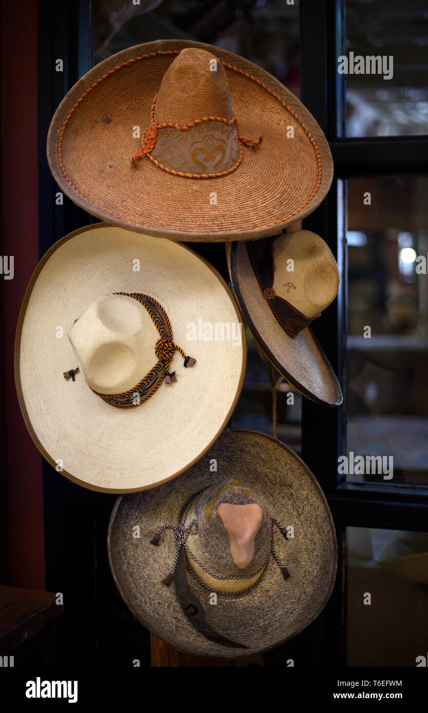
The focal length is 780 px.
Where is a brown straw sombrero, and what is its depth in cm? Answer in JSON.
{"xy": [188, 144], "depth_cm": 142.2}
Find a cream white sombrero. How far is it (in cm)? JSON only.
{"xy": [126, 358], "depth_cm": 139.0}
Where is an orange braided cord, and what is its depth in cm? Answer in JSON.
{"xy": [153, 138], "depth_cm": 143.7}
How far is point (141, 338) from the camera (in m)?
1.399
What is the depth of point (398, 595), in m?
1.936
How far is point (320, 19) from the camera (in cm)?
177.9
